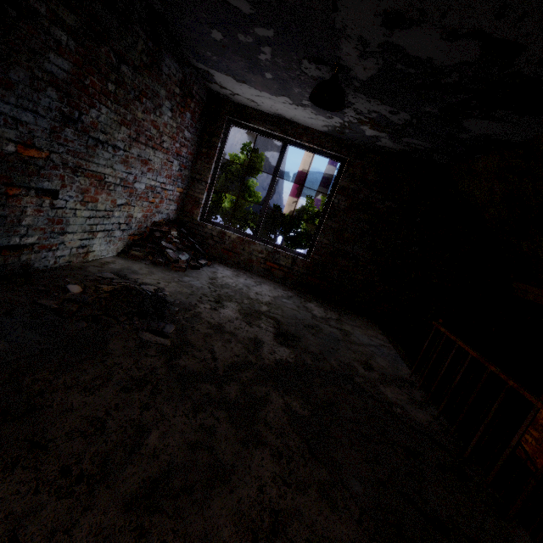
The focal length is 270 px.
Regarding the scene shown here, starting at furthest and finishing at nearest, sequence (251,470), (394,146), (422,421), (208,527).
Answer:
(394,146) > (422,421) > (251,470) > (208,527)

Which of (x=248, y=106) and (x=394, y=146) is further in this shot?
(x=248, y=106)

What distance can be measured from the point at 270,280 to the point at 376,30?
4.41 meters

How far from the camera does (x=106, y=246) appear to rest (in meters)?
3.96

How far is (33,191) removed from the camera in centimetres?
263

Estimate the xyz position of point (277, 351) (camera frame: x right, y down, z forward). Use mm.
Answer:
(62, 905, 3064)

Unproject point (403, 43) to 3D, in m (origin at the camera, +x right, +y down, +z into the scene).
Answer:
(1.18, -2.03, 2.42)

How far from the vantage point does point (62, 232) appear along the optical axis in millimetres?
3127

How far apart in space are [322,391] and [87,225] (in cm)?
344

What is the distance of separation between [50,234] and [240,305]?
2408 mm

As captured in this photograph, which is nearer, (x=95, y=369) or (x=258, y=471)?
(x=258, y=471)

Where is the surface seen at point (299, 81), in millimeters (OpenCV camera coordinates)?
(391, -2611, 3738)

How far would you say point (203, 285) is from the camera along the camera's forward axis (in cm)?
428

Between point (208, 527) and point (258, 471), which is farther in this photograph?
point (258, 471)

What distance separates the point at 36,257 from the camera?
2.92 m

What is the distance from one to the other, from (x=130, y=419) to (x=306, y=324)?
2.90 meters

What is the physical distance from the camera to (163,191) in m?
4.95

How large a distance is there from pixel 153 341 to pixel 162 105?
3552mm

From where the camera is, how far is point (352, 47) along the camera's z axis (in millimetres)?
2693

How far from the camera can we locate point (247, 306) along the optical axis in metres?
4.06

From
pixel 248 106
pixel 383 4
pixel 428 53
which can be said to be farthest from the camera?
pixel 248 106

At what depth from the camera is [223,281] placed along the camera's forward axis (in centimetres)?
484

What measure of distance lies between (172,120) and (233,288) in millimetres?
2939
